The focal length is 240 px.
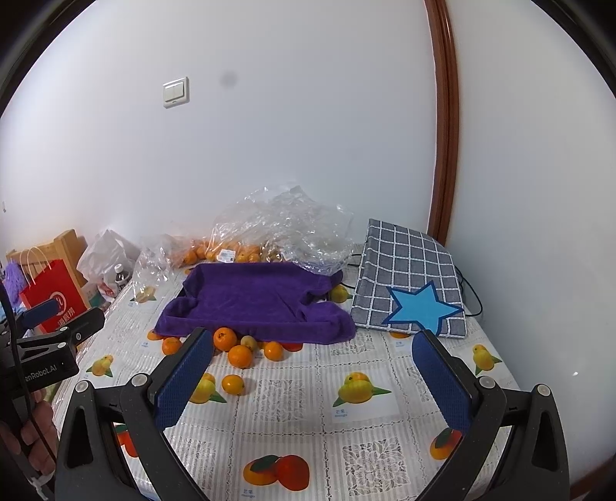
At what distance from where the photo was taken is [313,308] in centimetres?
44.6

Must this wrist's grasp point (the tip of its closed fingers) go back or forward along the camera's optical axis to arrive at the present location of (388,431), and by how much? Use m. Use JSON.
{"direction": "forward", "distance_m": 0.121}

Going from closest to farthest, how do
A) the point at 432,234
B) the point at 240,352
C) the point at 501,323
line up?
the point at 240,352 < the point at 501,323 < the point at 432,234

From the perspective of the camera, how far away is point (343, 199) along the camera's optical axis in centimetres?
69.3

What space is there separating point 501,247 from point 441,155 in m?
0.340

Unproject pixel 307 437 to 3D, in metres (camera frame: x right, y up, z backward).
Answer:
(-0.007, -0.232, -0.252)

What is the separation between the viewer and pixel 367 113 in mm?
564

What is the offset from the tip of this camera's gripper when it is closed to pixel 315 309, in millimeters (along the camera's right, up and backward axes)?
(3, -51, -307)

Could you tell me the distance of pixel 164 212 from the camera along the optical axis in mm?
675

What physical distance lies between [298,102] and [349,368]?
2.126 feet

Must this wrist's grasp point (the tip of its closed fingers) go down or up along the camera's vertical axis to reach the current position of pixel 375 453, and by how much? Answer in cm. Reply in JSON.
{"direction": "down", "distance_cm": 20.9}

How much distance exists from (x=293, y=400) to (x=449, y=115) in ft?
2.620

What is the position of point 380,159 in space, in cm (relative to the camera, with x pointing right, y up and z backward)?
(20.1, 30.3, -63.4)

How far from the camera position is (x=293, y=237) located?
1.984 ft

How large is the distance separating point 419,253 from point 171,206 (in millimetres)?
763

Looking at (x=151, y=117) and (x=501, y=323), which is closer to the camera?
(x=501, y=323)

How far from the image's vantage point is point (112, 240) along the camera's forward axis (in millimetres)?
579

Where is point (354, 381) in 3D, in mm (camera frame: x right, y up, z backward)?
(64, -185, -332)

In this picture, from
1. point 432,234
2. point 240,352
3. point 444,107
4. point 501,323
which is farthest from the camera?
point 432,234

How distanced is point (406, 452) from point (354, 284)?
386 mm

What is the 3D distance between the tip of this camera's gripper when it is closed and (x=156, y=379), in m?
0.087

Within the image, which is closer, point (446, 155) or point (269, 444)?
point (269, 444)

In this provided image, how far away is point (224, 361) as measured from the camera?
1.198 ft

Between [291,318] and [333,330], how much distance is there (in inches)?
3.69

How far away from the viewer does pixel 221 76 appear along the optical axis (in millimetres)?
481

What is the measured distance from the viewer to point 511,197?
0.378m

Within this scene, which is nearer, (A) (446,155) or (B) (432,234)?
(A) (446,155)
